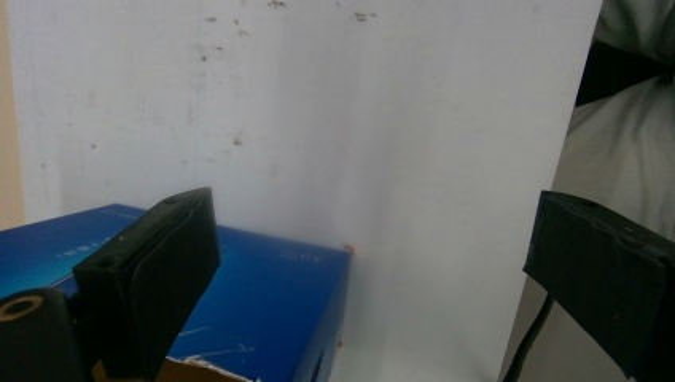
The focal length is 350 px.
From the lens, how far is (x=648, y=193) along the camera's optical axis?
1.134ft

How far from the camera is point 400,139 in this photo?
10.80 inches

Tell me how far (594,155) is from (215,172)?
1.283 feet

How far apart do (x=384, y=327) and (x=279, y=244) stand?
0.120 metres

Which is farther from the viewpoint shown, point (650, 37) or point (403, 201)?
point (650, 37)

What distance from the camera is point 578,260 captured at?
7.4 centimetres

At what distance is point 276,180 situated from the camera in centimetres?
30.2

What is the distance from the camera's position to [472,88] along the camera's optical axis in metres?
0.257

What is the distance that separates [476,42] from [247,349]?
0.251 meters

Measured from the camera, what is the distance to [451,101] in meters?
0.261

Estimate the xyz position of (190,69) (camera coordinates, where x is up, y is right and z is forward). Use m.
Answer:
(0.106, -0.127, 0.298)

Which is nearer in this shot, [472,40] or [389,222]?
[472,40]

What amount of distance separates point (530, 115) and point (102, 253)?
0.274m

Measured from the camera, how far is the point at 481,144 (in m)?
0.263

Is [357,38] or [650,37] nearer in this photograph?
[357,38]

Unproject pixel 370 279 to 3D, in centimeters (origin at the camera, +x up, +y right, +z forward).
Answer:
(-7.8, 3.0, 30.3)

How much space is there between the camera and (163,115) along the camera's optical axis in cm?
31.2

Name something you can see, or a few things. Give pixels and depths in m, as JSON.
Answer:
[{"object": "blue box", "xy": [263, 306], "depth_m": 0.211}]
